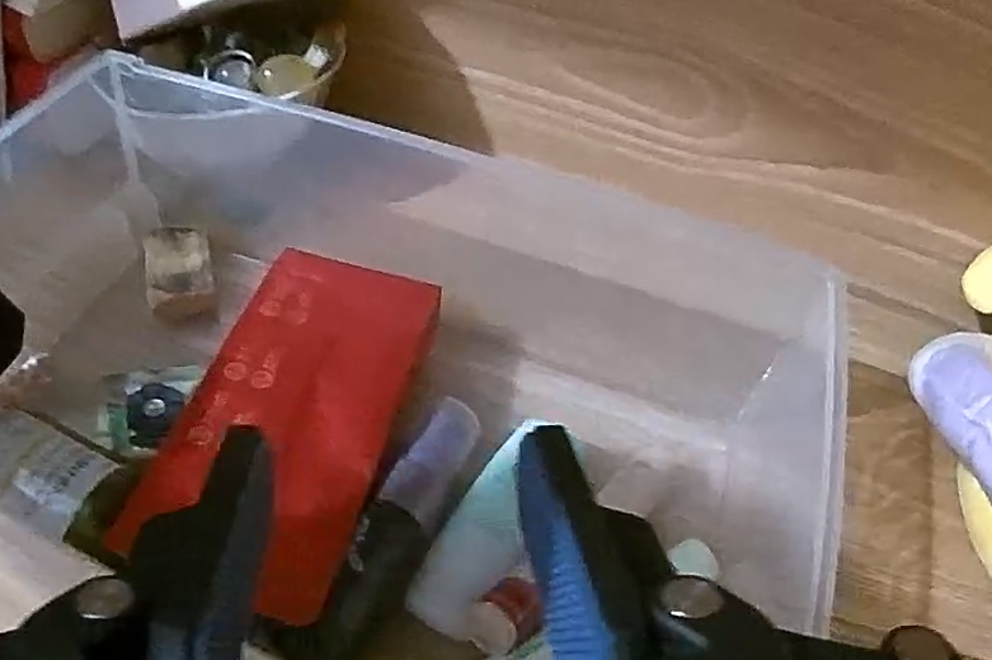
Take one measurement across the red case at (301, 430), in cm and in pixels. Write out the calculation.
Physical size ≈ 5.5 cm
Edge pixels: (199, 386), (378, 463)
Size in the image = sqrt((378 - 199)^2 + (463 - 386)^2) = 195 px
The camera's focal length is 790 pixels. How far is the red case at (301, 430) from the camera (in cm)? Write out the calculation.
Depth = focal length * physical size / size in the image = 790 * 5.5 / 195 = 22.3 cm
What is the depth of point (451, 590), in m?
0.191
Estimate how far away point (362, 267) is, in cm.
26.1
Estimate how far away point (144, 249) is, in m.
0.306
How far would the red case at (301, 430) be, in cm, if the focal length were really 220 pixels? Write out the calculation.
Depth = focal length * physical size / size in the image = 220 * 5.5 / 195 = 6.2 cm
